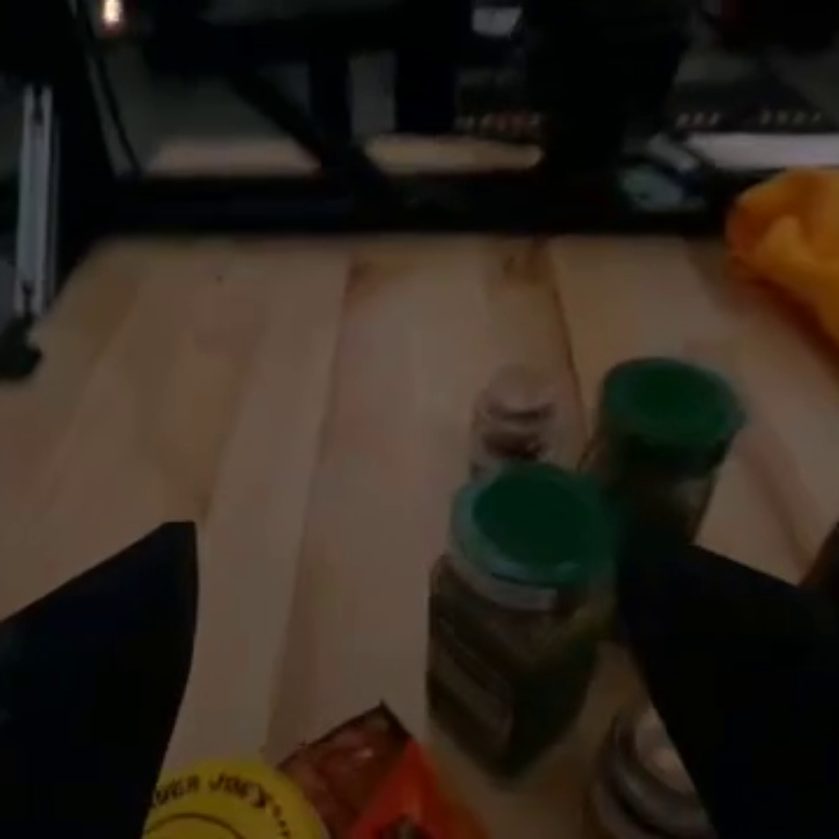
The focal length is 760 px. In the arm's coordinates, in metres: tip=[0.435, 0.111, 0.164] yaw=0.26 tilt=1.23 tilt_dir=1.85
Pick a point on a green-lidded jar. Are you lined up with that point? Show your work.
Green-lidded jar: pixel (520, 579)
Where the gripper would land, going straight down: below the picture
Error right in the picture ≈ 0.030 m
Error up in the picture ≈ 0.055 m
Picture right, in the arm's axes = (cos(yaw), sin(yaw)) = (cos(0.26), sin(0.26)) = (0.966, 0.257)
Picture up, in the arm's axes = (-sin(yaw), cos(yaw)) = (-0.257, 0.966)
Move = error right × picture right + error up × picture up = 0.030 × (0.966, 0.257) + 0.055 × (-0.257, 0.966) = (0.015, 0.061) m
Goal = tip + move = (0.435, 0.111) + (0.015, 0.061) = (0.450, 0.172) m
Distance to move = √(0.015² + 0.061²) = 0.063 m
Lined up (within 0.02 m)? 0.063 ≥ 0.02, so no
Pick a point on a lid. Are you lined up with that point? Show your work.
Lid: pixel (672, 406)
Where the gripper would land, going straight down: below the picture
Error right in the picture ≈ 0.086 m
Error up in the picture ≈ 0.113 m
Picture right, in the arm's axes = (cos(yaw), sin(yaw)) = (cos(0.26), sin(0.26)) = (0.966, 0.257)
Picture up, in the arm's axes = (-sin(yaw), cos(yaw)) = (-0.257, 0.966)
Move = error right × picture right + error up × picture up = 0.086 × (0.966, 0.257) + 0.113 × (-0.257, 0.966) = (0.054, 0.131) m
Goal = tip + move = (0.435, 0.111) + (0.054, 0.131) = (0.489, 0.242) m
Distance to move = √(0.054² + 0.131²) = 0.142 m
Lined up (within 0.02 m)? 0.142 ≥ 0.02, so no
